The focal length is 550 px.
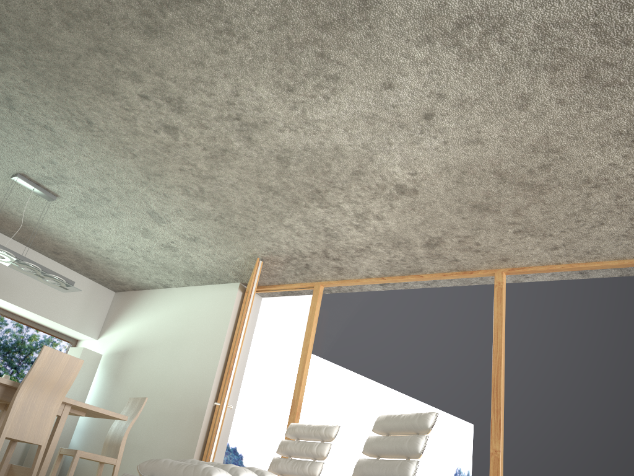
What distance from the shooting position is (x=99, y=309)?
23.4 feet

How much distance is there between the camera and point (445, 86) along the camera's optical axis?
3015mm

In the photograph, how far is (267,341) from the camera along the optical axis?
21.9 meters

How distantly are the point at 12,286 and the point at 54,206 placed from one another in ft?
5.20

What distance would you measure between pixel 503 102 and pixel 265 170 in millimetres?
1769

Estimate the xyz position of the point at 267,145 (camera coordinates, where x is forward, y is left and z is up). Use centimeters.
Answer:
(380, 34, 53)

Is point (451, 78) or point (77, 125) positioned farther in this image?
point (77, 125)

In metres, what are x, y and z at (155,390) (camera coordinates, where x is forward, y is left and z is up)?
(6.06, 1.79, -1.87)

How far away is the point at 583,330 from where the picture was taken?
420 cm

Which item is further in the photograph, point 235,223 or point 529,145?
point 235,223

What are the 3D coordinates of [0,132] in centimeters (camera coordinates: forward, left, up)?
(428, 247, 70)

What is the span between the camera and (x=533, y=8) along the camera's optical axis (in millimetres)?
2499

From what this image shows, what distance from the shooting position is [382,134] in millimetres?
3473

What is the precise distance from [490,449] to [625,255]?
180cm

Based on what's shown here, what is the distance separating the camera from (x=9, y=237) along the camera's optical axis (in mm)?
6272

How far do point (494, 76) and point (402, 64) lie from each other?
0.48m

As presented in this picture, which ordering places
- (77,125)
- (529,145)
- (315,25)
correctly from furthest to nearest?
(77,125) → (529,145) → (315,25)

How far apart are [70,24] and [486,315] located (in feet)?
12.3

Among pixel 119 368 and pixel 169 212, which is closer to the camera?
pixel 169 212

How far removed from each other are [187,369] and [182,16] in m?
4.13

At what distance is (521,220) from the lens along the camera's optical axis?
4.06m

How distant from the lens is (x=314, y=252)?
5.17 metres

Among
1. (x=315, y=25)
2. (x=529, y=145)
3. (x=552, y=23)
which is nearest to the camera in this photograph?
(x=552, y=23)
